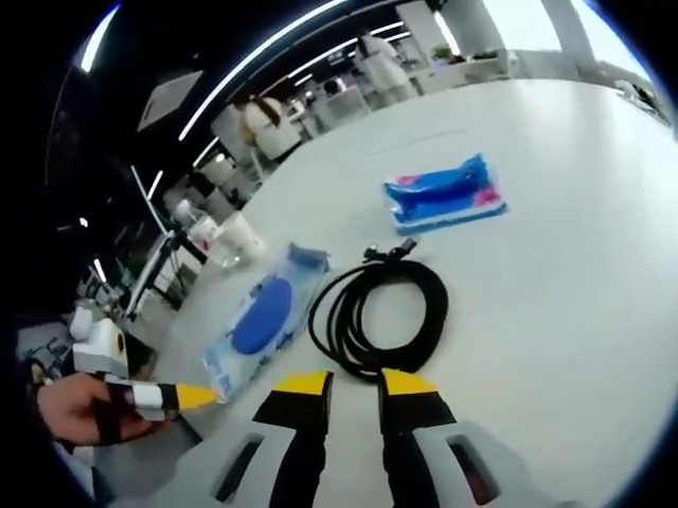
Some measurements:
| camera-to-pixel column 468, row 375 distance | 118 mm. |
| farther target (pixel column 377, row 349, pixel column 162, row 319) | Pixel column 162, row 319. |
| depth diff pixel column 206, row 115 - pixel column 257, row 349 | 2951 mm. |
